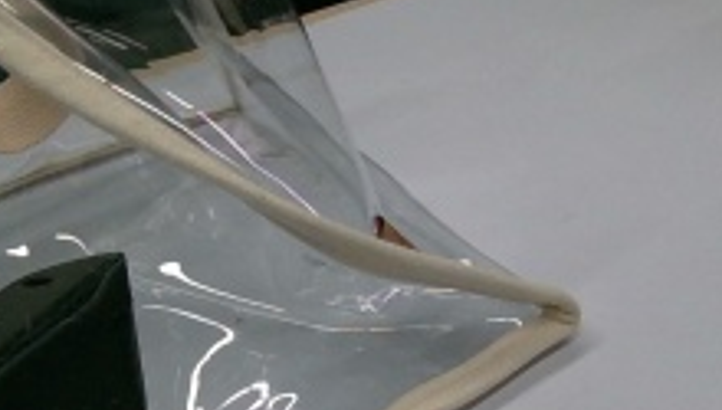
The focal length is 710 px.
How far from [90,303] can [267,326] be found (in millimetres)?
143

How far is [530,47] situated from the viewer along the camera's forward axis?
1.308 ft

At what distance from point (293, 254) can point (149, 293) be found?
0.050 meters

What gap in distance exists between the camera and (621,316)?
0.196 metres

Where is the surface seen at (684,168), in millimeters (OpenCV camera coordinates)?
(123, -14, 262)

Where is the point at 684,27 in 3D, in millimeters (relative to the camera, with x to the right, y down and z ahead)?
(180, -99, 390)

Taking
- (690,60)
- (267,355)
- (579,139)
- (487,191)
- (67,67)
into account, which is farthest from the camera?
(690,60)

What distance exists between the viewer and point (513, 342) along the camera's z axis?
186mm

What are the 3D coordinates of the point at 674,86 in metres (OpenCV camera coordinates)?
(0.147, -0.056, 0.327)

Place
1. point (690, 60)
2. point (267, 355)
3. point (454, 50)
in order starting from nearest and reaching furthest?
point (267, 355)
point (690, 60)
point (454, 50)

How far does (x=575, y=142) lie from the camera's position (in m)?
0.293

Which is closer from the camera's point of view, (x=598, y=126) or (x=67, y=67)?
(x=67, y=67)

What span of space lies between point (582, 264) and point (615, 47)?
0.200 m

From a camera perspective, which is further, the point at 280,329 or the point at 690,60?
the point at 690,60

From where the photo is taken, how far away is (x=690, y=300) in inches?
7.76

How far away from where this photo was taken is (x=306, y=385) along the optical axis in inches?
7.71

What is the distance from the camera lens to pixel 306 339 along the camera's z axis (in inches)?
8.37

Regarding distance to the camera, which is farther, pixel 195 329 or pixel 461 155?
pixel 461 155

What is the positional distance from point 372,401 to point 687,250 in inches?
4.44

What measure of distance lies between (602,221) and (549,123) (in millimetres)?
85

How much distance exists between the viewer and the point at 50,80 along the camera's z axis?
0.542 ft

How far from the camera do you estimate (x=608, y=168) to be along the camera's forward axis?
27.1 cm
